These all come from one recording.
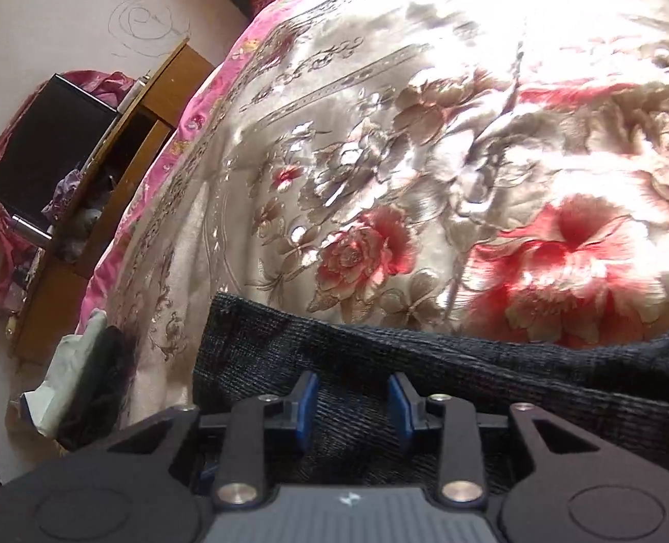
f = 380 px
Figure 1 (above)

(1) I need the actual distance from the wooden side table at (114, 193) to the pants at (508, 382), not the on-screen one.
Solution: 54.1 inches
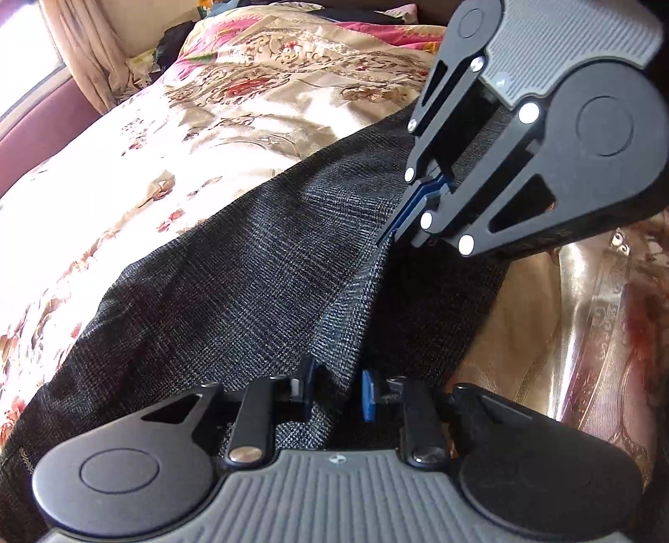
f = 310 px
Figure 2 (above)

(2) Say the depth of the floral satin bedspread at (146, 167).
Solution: 15.5 inches
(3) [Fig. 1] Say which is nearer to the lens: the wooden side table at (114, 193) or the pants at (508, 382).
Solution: the pants
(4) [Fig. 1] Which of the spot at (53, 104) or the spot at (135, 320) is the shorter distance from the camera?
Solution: the spot at (135, 320)
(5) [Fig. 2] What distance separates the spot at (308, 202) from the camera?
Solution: 9.5 inches
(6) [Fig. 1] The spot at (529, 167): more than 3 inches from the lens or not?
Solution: yes
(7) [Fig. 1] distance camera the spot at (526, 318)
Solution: 6.7 inches
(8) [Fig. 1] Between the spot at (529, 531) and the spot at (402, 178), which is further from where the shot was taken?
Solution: the spot at (402, 178)
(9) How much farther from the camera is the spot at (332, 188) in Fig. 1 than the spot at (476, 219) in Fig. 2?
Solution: 8.5 inches
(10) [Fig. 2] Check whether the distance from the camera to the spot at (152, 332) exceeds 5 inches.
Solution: yes
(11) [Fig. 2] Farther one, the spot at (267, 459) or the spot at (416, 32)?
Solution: the spot at (416, 32)
